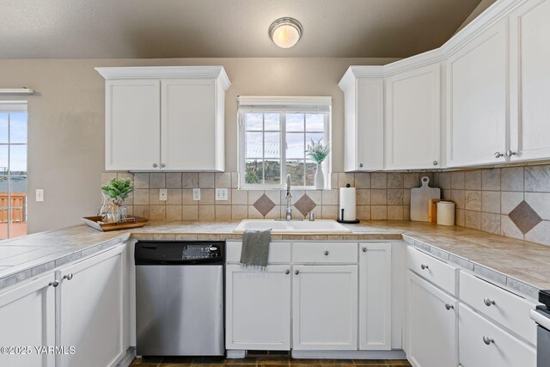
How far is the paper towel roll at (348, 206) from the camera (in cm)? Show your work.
Endpoints: (347, 186), (347, 221)
True span ≈ 29.4 cm
Span in the image = 221 - 186 = 35 px
Focal length ≈ 270 px
Distance = focal length · true span / span in the image = 270 · 29.4 / 35 = 226.8 cm
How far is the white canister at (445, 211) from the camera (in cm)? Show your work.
Endpoints: (445, 200), (445, 225)
True span ≈ 20.4 cm
Span in the image = 225 - 200 = 25 px
Distance = focal length · true span / span in the image = 270 · 20.4 / 25 = 220.3 cm
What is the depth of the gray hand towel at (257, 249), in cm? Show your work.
Endpoints: (255, 229), (255, 268)
True span ≈ 25.7 cm
Span in the image = 268 - 229 = 39 px
Distance = focal length · true span / span in the image = 270 · 25.7 / 39 = 177.9 cm
